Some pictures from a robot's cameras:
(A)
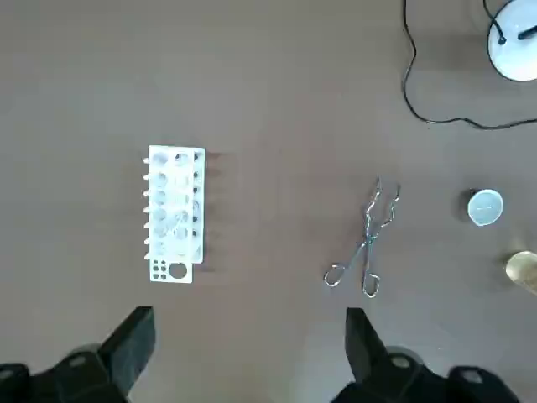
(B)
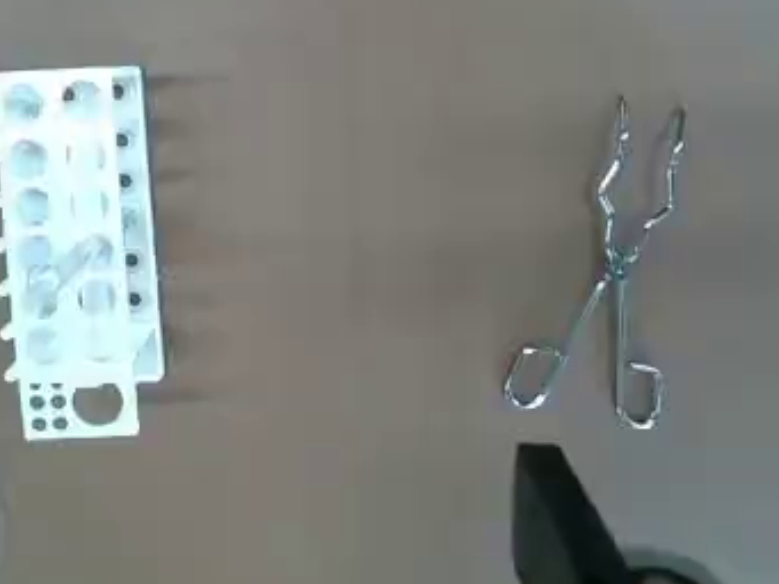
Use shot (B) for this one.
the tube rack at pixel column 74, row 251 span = 22.0 cm
